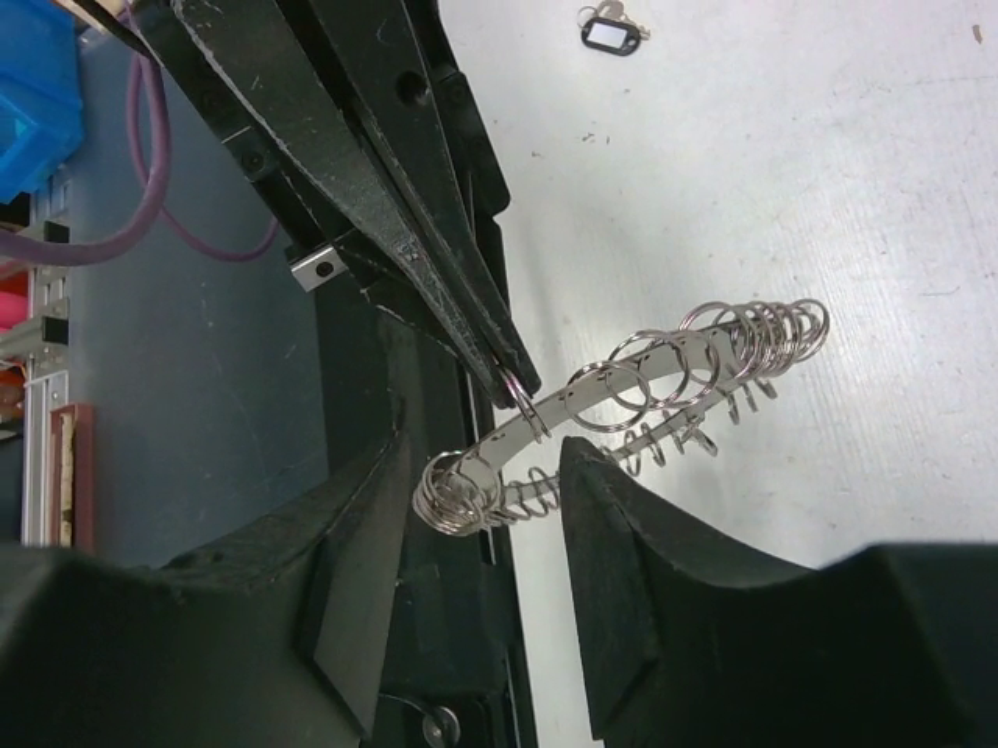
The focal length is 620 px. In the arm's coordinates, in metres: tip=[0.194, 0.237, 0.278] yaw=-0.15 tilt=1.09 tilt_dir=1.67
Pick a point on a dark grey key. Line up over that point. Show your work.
Dark grey key: pixel (608, 27)
Spot straight below the gripper: (672, 463)
Offset right in the image ~ -0.032 m
Offset up in the image ~ 0.326 m
Image right, in the arm's axes = (cos(yaw), sin(yaw)) = (cos(-0.15), sin(-0.15)) = (0.989, -0.149)
Image up, in the arm's axes = (-sin(yaw), cos(yaw)) = (0.149, 0.989)
Move = offset right * image right + offset up * image up = -0.032 * (0.989, -0.149) + 0.326 * (0.149, 0.989) = (0.017, 0.327) m
New position = tip + move = (0.194, 0.237) + (0.017, 0.327) = (0.211, 0.564) m
Length of the move = sqrt(0.017**2 + 0.327**2) = 0.327 m
Lined up before moving (within 0.02 m)? 0.327 >= 0.02, so no
